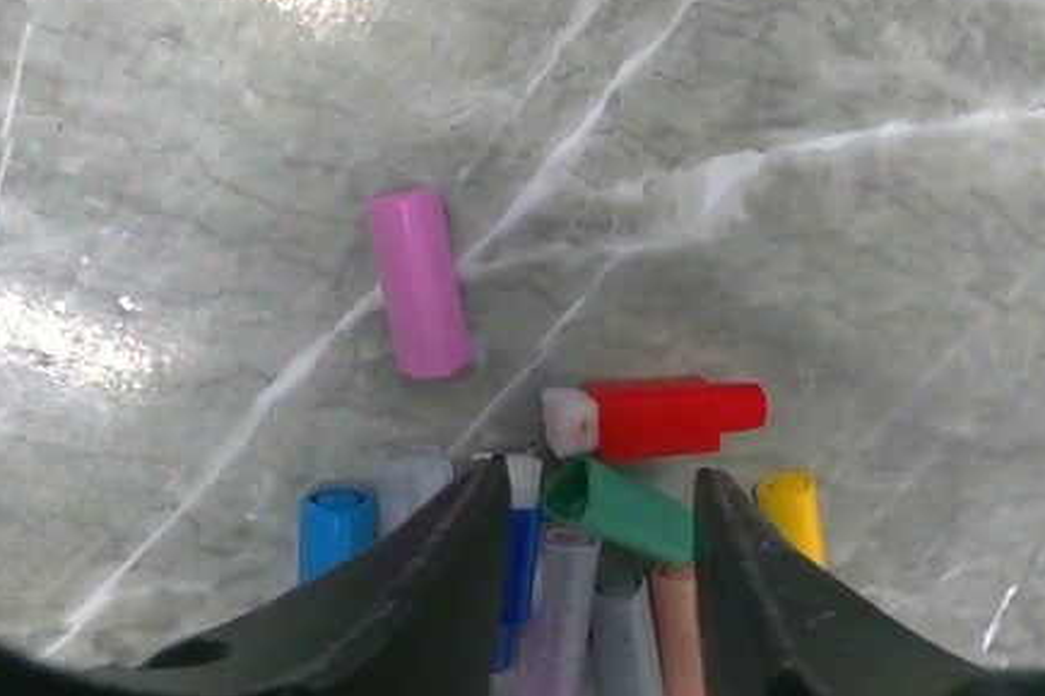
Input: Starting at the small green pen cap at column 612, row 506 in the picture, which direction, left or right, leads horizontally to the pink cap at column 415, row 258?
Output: left
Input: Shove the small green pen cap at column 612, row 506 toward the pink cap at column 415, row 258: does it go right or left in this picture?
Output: left
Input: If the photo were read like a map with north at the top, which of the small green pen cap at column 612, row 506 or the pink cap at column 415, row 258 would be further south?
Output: the small green pen cap
